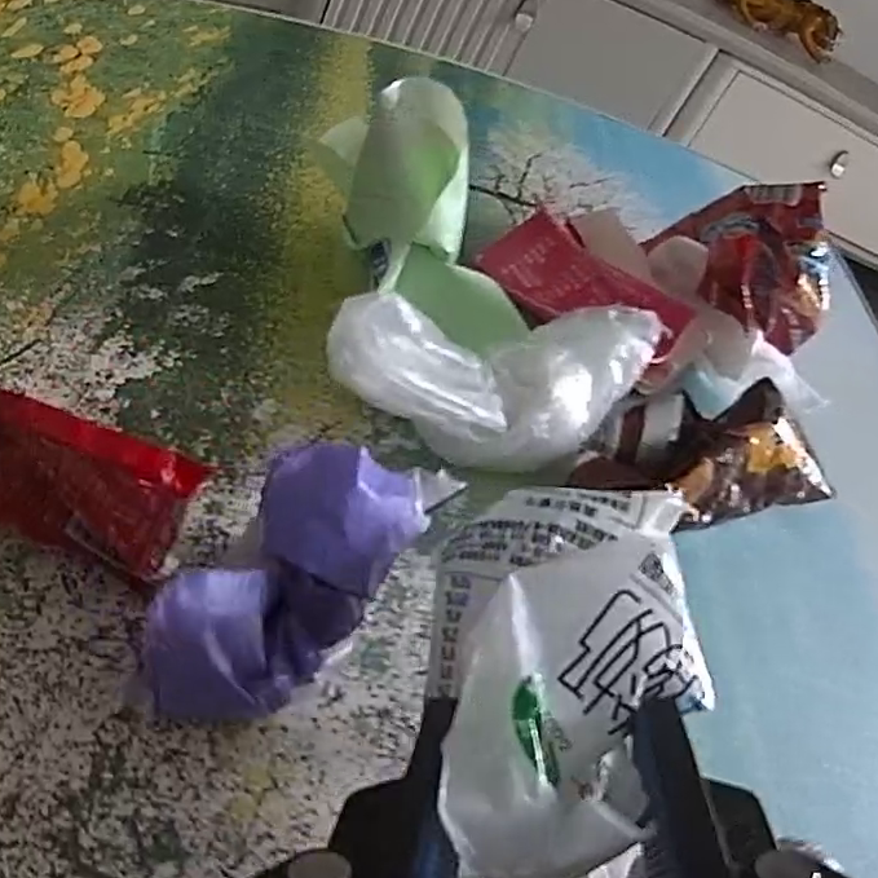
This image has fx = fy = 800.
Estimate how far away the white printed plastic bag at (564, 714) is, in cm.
12.5
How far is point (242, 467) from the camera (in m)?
0.184
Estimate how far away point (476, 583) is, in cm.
12.7
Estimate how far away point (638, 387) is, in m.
0.257
